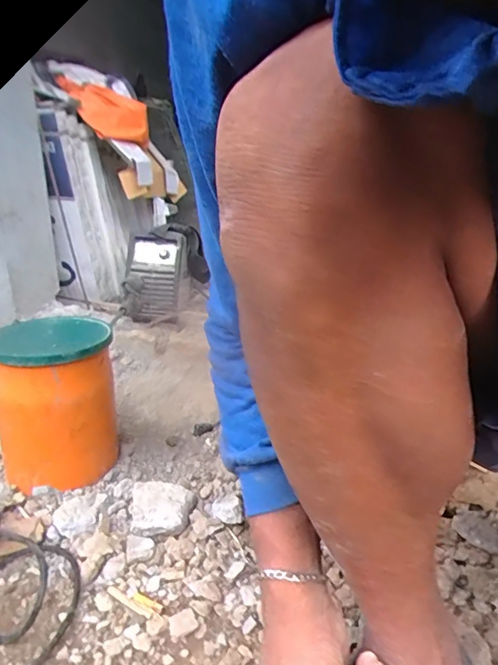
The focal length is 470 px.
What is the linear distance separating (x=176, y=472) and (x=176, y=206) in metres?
1.14

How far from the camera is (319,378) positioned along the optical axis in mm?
207

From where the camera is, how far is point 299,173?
0.17m

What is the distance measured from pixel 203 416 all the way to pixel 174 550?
1.037 ft

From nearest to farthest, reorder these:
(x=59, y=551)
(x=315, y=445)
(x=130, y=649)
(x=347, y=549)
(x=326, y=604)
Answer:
1. (x=315, y=445)
2. (x=347, y=549)
3. (x=326, y=604)
4. (x=130, y=649)
5. (x=59, y=551)

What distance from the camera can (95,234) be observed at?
1540mm

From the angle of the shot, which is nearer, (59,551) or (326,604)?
(326,604)

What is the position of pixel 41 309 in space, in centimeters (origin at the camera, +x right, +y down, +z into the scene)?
(-60.7, -6.6, 137.4)

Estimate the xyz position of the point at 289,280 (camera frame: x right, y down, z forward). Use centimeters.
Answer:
(1.6, -2.0, 18.3)

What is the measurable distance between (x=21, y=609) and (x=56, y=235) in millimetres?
1200

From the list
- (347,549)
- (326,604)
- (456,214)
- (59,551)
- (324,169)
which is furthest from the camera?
(59,551)

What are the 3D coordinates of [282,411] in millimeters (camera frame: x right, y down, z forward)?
(16, 38, 227)

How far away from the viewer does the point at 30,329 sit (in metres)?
0.72

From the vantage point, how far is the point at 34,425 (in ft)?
2.17

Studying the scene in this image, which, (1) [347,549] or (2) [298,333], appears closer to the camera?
(2) [298,333]

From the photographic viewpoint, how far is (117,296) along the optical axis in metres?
1.60

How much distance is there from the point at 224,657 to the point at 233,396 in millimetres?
268

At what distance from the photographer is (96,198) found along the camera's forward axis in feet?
4.97

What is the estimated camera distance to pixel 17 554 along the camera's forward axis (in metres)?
0.57

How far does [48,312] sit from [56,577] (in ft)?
3.27

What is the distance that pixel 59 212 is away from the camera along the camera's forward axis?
4.761 feet

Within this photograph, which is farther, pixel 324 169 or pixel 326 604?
pixel 326 604

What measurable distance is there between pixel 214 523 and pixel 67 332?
0.36 metres
